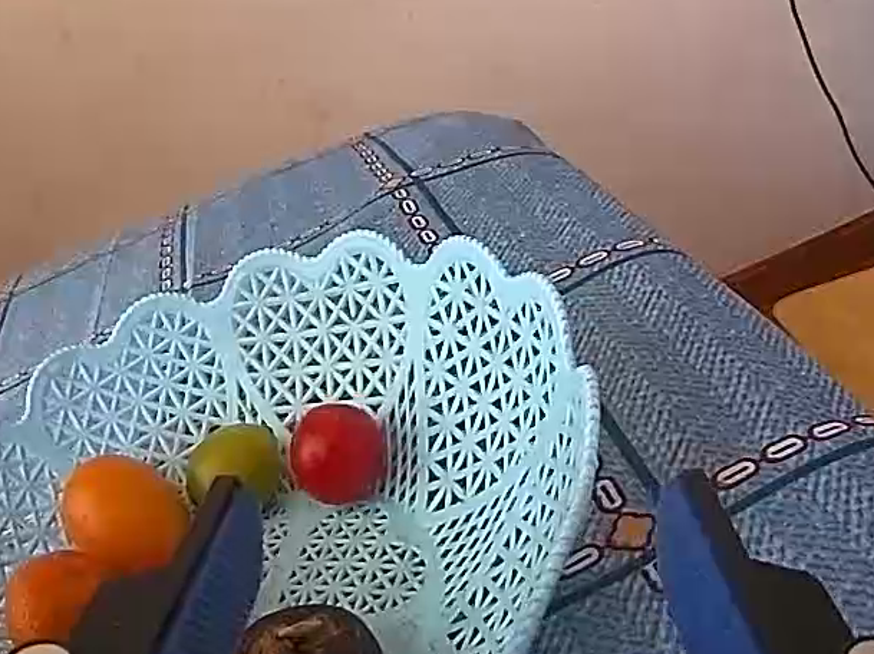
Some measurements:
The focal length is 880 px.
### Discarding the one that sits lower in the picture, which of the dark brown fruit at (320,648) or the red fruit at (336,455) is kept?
The red fruit

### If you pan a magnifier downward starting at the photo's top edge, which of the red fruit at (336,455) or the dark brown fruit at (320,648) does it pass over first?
The red fruit

